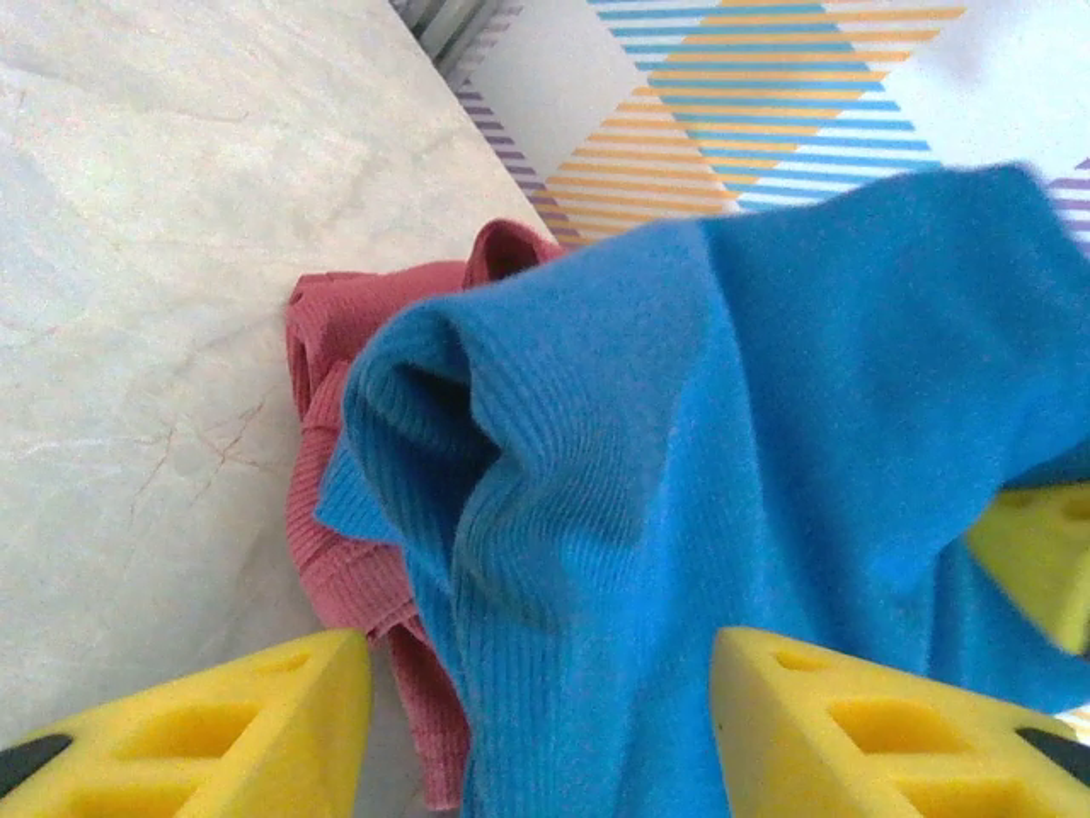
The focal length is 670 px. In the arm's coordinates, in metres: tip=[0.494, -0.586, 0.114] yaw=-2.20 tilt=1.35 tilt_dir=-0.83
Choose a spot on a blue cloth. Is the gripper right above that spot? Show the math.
Blue cloth: pixel (596, 484)
Where the gripper would land: (540, 664)
Error right in the image ≈ -0.008 m, ignoring height (the point only appears right of the landing spot because of the viewpoint)
Error up in the image ≈ 0.015 m
Image right, in the arm's axes = (cos(yaw), sin(yaw)) = (cos(-2.20), sin(-2.20)) = (-0.589, -0.808)
Image up, in the arm's axes = (-sin(yaw), cos(yaw)) = (0.808, -0.589)
Move = error right · image right + error up · image up = -0.008 · (-0.589, -0.808) + 0.015 · (0.808, -0.589) = (0.017, -0.002) m
Target = tip + move = (0.494, -0.586) + (0.017, -0.002) = (0.511, -0.588) m
Distance to move = √(0.017² + (-0.002)²) = 0.017 m
Lined up (within 0.02 m)? 0.017 < 0.02, so yes
